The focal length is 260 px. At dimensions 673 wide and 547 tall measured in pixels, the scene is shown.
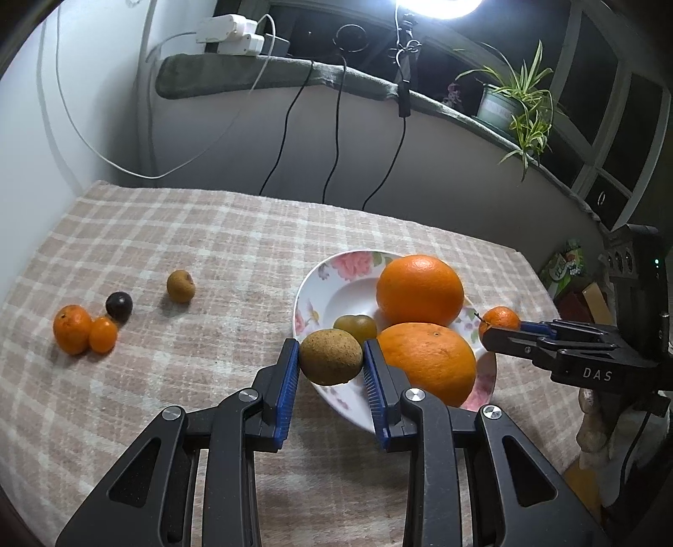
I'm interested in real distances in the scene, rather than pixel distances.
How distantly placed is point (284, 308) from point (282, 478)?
0.448 ft

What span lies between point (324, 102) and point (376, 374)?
16.73 inches

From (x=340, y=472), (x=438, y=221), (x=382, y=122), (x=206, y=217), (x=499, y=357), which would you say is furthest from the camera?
(x=438, y=221)

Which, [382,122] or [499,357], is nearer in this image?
[499,357]

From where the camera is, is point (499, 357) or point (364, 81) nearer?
point (499, 357)

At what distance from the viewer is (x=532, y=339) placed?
138mm

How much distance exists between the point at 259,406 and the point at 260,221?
25.2 cm

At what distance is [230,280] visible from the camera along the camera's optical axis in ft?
0.73

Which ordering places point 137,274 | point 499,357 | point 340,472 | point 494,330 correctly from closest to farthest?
point 340,472 → point 494,330 → point 137,274 → point 499,357

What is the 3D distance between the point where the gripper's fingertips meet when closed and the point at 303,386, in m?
0.06

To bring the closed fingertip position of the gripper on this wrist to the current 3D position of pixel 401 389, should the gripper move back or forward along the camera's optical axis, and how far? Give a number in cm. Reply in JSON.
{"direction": "back", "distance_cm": 4.6}

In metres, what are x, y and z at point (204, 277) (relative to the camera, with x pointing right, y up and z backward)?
(-0.116, 0.002, -0.216)

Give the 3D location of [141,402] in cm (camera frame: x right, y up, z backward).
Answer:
(-12.9, -8.2, -12.6)

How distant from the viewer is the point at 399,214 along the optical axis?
1.708ft

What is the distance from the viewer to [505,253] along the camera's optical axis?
1.386ft

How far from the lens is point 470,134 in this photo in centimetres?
39.4

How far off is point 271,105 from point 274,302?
34.4 cm

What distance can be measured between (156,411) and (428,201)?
555 millimetres

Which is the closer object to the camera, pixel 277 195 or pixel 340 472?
pixel 340 472

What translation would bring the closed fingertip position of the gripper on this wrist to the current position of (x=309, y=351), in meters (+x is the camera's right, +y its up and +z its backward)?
(-0.009, 0.004, 0.022)

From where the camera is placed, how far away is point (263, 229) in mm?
284

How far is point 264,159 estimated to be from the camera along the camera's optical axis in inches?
16.70

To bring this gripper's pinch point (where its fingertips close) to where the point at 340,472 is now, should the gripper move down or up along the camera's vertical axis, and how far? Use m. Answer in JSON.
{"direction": "down", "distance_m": 0.088}

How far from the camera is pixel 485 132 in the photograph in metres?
0.39

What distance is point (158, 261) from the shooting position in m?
0.21

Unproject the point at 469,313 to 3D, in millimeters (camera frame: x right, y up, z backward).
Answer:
(135, -33, -227)

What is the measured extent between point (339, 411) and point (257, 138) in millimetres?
437
